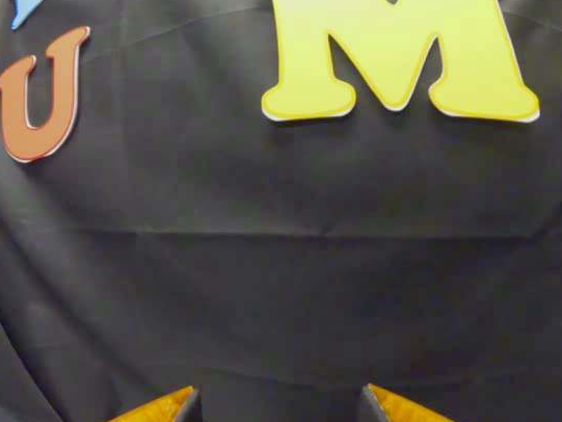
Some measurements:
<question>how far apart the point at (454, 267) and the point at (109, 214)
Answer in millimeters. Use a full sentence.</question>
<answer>Going straight from the point at (454, 267) to the point at (109, 214) covers 551mm.</answer>
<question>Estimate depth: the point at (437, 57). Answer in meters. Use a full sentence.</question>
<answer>The camera sees the point at (437, 57) at a depth of 0.343m.</answer>
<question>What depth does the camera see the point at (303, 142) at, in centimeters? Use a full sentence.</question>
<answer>The z-distance from the camera to the point at (303, 142) is 41.9cm.</answer>
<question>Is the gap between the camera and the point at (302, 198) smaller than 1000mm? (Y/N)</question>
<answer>Y.</answer>
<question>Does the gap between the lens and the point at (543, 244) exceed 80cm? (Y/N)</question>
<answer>N.</answer>
